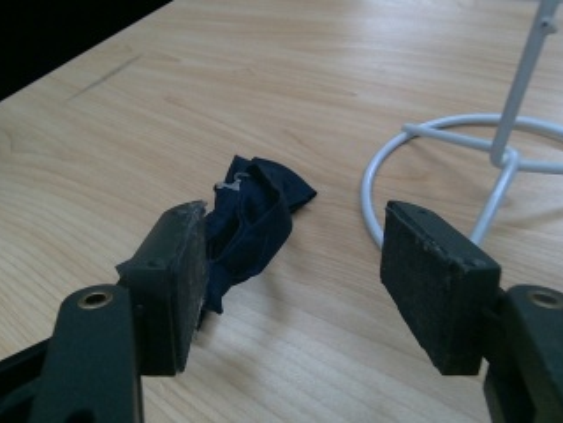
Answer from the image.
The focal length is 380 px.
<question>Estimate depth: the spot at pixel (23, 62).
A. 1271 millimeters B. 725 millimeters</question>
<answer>B</answer>
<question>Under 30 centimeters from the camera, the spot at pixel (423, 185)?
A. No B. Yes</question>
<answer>B</answer>
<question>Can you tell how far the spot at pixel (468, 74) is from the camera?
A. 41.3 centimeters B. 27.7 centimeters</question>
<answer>B</answer>
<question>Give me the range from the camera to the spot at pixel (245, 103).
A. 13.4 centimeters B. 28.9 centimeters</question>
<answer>B</answer>
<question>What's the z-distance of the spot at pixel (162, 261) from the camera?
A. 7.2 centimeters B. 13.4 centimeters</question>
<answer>A</answer>
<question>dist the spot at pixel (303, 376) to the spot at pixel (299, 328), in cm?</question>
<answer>2.0 centimeters</answer>
